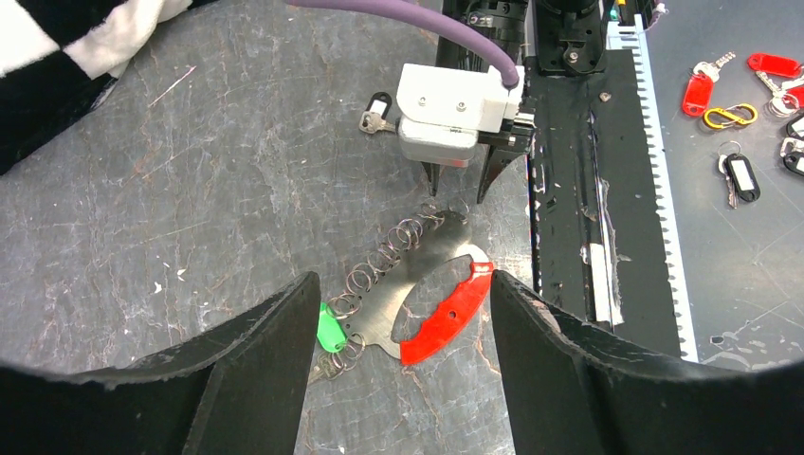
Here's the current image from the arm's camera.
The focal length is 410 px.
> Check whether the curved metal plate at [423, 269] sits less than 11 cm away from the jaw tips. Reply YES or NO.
NO
